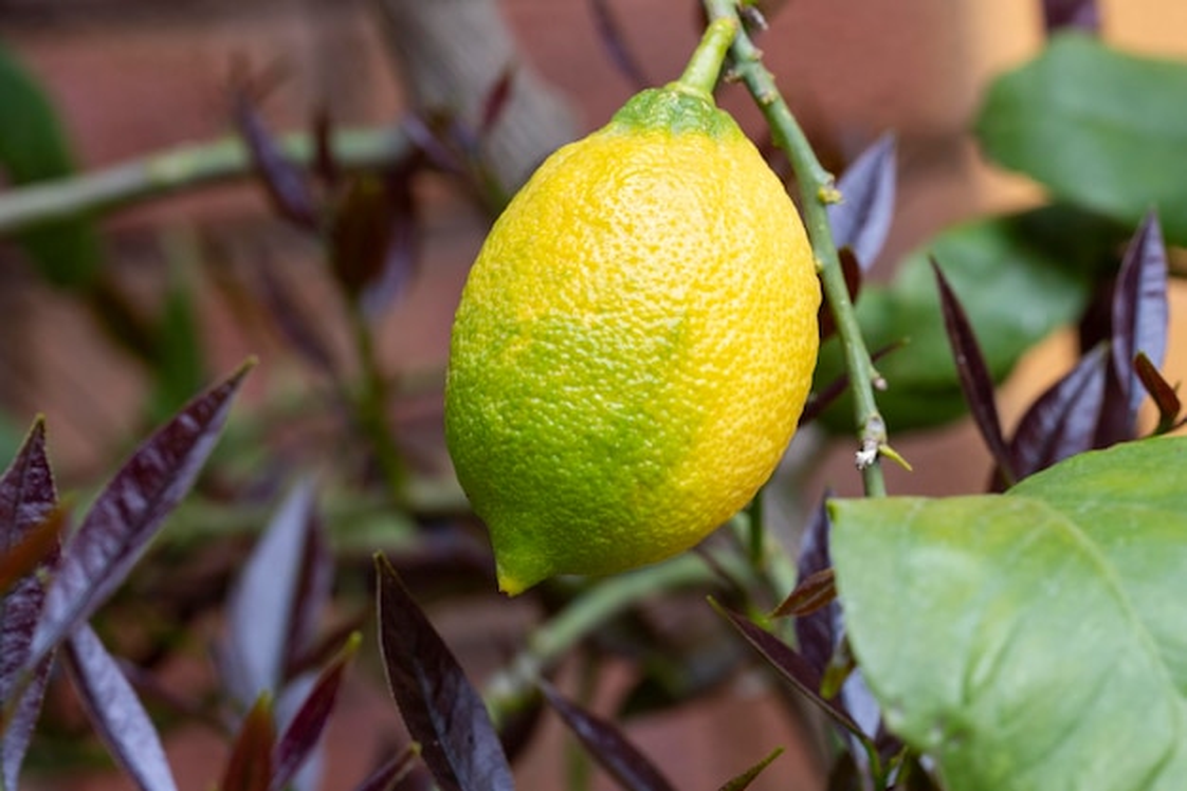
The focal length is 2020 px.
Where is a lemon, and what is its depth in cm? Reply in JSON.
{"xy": [632, 346], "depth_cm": 27.7}
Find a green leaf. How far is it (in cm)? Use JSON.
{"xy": [994, 296], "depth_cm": 46.2}
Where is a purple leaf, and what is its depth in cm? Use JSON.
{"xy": [129, 515], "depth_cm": 31.5}
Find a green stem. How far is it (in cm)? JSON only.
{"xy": [584, 625], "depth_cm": 47.7}
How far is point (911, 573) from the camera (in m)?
0.251
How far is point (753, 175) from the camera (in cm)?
29.1
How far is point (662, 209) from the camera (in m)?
0.281
